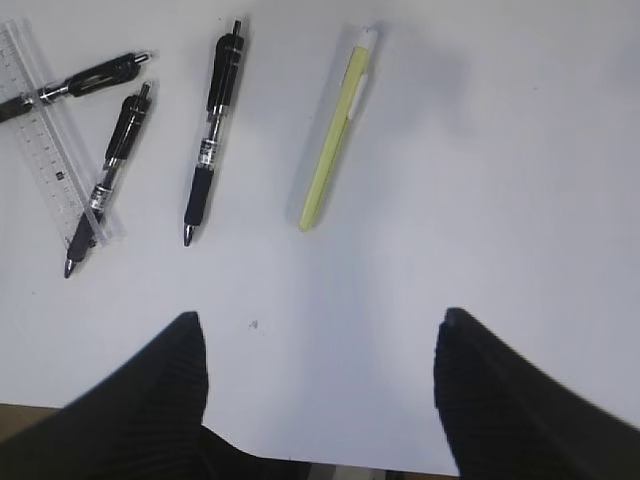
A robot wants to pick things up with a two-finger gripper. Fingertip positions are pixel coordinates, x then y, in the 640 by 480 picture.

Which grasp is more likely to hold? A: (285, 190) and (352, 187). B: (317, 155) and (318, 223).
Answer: A

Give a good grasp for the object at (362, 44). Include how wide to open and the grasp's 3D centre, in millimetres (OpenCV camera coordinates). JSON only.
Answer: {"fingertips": [[313, 127], [361, 144]], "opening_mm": 32, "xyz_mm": [10, -53, 305]}

